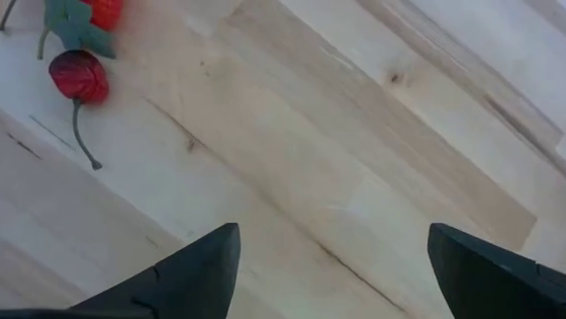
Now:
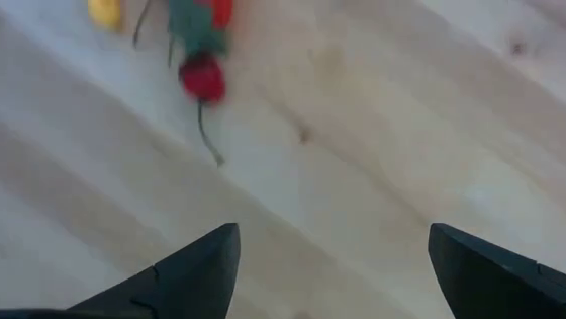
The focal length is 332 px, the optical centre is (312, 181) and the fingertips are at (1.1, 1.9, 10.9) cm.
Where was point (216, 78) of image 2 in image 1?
[97, 78]
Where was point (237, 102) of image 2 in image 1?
[121, 108]
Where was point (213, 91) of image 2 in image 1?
[92, 91]
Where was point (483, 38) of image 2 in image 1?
[365, 66]
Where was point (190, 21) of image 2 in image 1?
[67, 15]
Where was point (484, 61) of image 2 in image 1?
[365, 87]
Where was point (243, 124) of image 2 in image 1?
[126, 129]
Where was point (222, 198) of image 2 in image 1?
[98, 207]
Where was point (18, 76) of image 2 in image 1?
out of view
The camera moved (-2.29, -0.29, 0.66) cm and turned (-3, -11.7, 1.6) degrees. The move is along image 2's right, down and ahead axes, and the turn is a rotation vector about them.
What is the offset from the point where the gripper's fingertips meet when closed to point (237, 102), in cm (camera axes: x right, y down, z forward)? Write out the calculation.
In image 1: (121, 108)
Lens distortion: small
With the camera's turn undone = (121, 108) rotated by (3, 11.7, -1.6) degrees = (199, 101)
Disparity in x = 199 - 237 = -38 px
Pixels from centre = 199 - 312 = -113 px
Depth = (focal length × move right - pixels from centre × move ahead) / disparity = (332 × (-2.29) - (-113) × 0.66) / (-38) = (-760.28 - (-74.58)) / (-38) = -685.7 / (-38) = 18.0 cm
Right of the camera = (x - centre x) × depth / focal length = (237 - 312) × 18.0 / 332 = -4.1 cm
Down from the camera = (y - centre y) × depth / focal length = (102 - 181) × 18.0 / 332 = -4.3 cm
From the fingertips = (right, down, depth) - fingertips = (-4.1, -4.3, 18.0) - (1.1, 1.9, 10.9) = (-5.2, -6.2, 7.1) cm
Would the fingertips close on that exact spot? no
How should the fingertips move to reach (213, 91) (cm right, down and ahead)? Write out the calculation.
In image 1: (92, 91)
Lens distortion: small, but the point shifts too little to triangulate reliably
Depth by eye ≈ 15.9 cm
Right of the camera = (x - centre x) × depth / focal length = (213 - 312) × 15.9 / 332 = -4.7 cm
Down from the camera = (y - centre y) × depth / focal length = (91 - 181) × 15.9 / 332 = -4.3 cm
From the fingertips = (right, down, depth) - fingertips = (-4.7, -4.3, 15.9) - (1.1, 1.9, 10.9) = (-5.8, -6.2, 5.0) cm
Would the fingertips close on that exact spot? no
